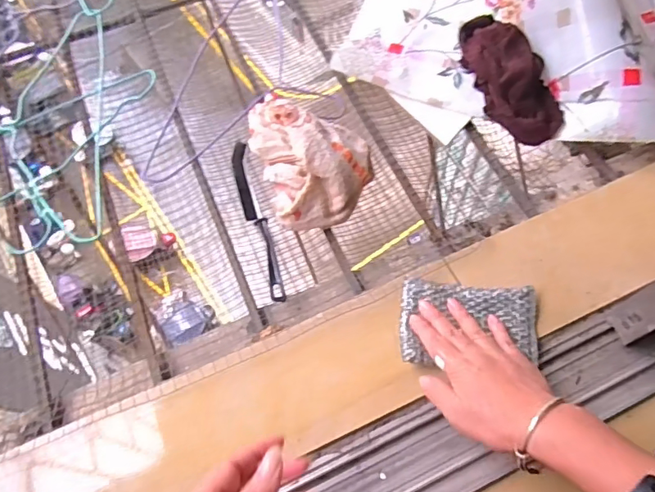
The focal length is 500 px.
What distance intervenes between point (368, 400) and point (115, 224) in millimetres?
346

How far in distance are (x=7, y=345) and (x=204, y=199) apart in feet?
0.826

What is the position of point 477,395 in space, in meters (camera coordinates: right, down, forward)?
(0.120, 0.119, 0.391)

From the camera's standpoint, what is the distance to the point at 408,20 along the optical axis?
0.677 metres

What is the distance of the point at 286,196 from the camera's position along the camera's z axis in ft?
1.772

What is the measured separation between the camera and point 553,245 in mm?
518

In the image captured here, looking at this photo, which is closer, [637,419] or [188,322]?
[637,419]

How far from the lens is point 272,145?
21.54 inches

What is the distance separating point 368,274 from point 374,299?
0.049m

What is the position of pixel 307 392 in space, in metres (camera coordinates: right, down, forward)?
(-0.019, 0.138, 0.469)

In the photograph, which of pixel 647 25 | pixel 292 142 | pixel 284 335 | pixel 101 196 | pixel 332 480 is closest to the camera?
pixel 332 480

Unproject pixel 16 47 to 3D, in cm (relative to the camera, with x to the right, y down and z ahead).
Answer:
(-43.6, -27.8, 70.8)

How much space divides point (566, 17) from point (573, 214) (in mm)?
227

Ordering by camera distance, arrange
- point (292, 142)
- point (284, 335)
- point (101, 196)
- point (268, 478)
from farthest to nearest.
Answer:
point (101, 196) > point (292, 142) > point (284, 335) > point (268, 478)

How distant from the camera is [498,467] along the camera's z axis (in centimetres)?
42.0

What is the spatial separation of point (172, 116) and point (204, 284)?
0.788 feet

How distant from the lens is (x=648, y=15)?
65.2cm

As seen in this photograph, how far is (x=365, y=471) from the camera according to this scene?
0.441 m

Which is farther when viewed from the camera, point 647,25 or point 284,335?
point 647,25

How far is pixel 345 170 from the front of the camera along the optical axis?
1.775 ft

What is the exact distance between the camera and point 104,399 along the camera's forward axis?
0.484 metres

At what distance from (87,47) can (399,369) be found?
0.617 m

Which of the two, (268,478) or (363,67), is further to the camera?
(363,67)
